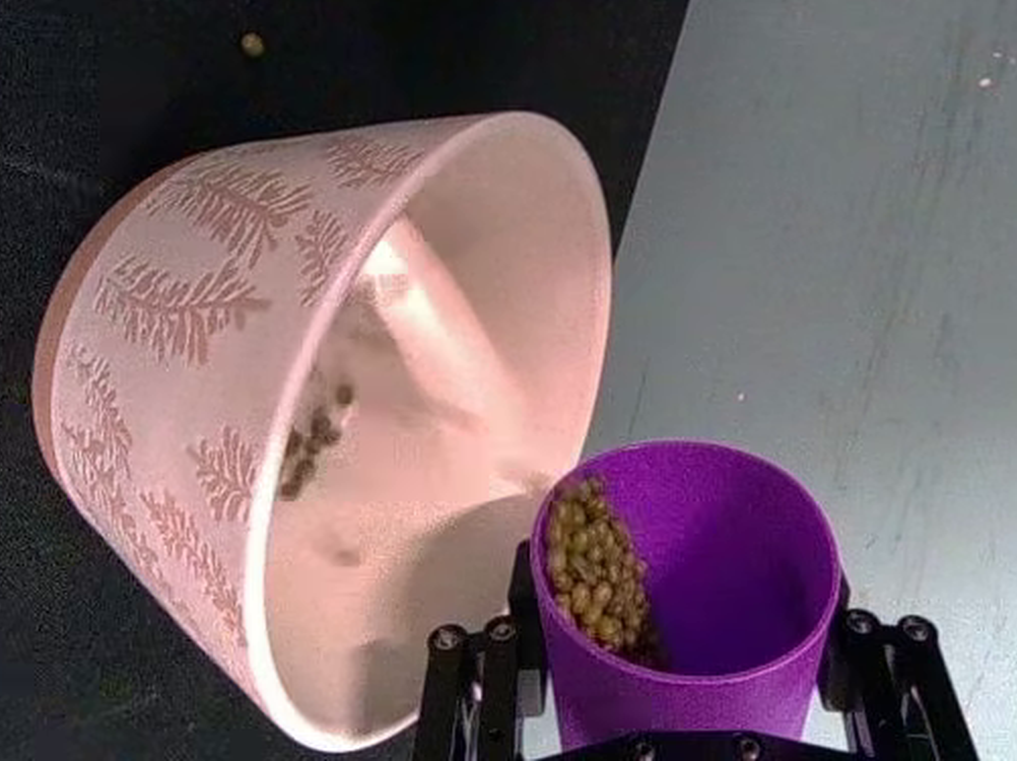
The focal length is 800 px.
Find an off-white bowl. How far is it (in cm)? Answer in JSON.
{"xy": [212, 360], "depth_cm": 12.6}
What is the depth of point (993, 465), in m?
0.64
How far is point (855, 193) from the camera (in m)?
0.72
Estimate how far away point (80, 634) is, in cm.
18.5
